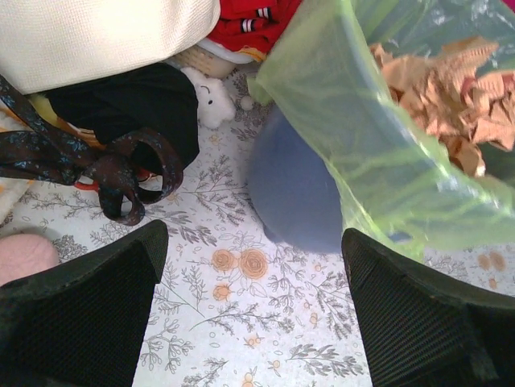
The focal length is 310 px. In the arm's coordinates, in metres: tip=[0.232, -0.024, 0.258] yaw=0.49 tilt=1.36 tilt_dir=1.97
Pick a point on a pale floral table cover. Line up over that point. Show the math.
Pale floral table cover: at (251, 312)
Going straight down, the gripper lands at: (173, 296)
Error right in the picture ~ 0.096 m
Error up in the picture ~ -0.011 m
Picture right, in the arm's axes = (cos(yaw), sin(yaw)) = (cos(0.49), sin(0.49)) = (0.882, 0.471)
Picture up, in the arm's axes = (-sin(yaw), cos(yaw)) = (-0.471, 0.882)
Move = error right * picture right + error up * picture up = 0.096 * (0.882, 0.471) + (-0.011) * (-0.471, 0.882) = (0.090, 0.036) m
New position = tip + move = (0.232, -0.024) + (0.090, 0.036) = (0.322, 0.012) m
Distance to move = sqrt(0.090**2 + 0.036**2) = 0.097 m
Lined up to begin with (within 0.02 m)? 0.097 >= 0.02, so no
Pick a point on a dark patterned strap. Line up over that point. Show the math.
Dark patterned strap: at (47, 153)
Going straight down, the gripper lands at: (173, 296)
Error right in the picture ~ -0.147 m
Error up in the picture ~ 0.113 m
Picture right, in the arm's axes = (cos(yaw), sin(yaw)) = (cos(0.49), sin(0.49)) = (0.882, 0.471)
Picture up, in the arm's axes = (-sin(yaw), cos(yaw)) = (-0.471, 0.882)
Move = error right * picture right + error up * picture up = -0.147 * (0.882, 0.471) + 0.113 * (-0.471, 0.882) = (-0.183, 0.030) m
New position = tip + move = (0.232, -0.024) + (-0.183, 0.030) = (0.049, 0.006) m
Distance to move = sqrt((-0.183)**2 + 0.030**2) = 0.185 m
Lined up to begin with (within 0.02 m)? 0.185 >= 0.02, so no
